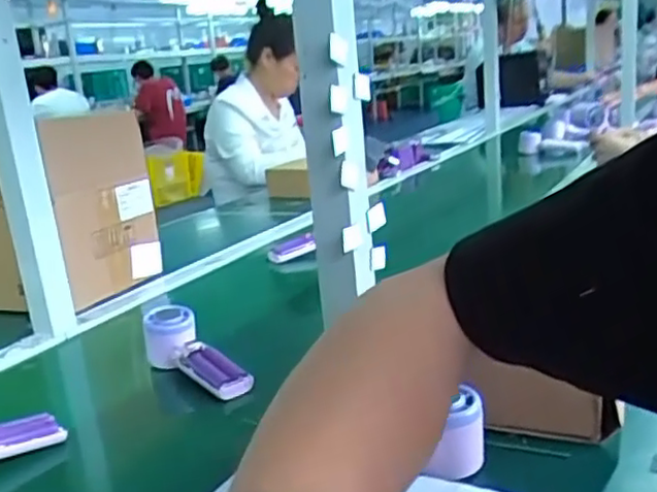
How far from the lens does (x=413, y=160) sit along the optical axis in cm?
197.8

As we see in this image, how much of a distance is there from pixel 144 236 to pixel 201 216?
0.500 meters

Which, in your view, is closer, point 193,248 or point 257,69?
point 193,248

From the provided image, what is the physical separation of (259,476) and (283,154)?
6.309 feet

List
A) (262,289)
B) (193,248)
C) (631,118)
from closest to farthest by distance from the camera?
(262,289) < (193,248) < (631,118)

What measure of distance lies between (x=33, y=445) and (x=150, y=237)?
1.709 ft

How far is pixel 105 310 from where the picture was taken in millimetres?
969

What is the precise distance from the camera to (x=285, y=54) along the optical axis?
2285 millimetres

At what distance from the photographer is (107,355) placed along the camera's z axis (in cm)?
91.4

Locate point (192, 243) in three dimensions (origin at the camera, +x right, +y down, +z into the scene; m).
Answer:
(-0.310, -0.005, 1.586)

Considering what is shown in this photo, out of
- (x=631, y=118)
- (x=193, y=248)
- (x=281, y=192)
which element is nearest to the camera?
(x=193, y=248)

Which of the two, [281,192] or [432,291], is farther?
[281,192]

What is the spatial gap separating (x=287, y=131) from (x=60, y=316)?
1.401 metres

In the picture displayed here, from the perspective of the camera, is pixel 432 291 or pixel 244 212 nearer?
pixel 432 291

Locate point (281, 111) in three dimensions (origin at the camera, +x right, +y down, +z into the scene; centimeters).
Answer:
(-15.5, -43.6, 228.8)

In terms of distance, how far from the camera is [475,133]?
98.87 inches

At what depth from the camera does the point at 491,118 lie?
2.616 metres

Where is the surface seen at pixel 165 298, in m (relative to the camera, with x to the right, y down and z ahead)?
(-0.247, 0.080, 1.055)

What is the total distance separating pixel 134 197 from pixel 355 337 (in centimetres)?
80.9

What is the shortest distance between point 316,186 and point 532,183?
6.424ft

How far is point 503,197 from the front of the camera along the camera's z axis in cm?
239.6

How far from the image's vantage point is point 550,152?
2170mm

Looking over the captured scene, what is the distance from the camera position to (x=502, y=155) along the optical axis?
2440 mm
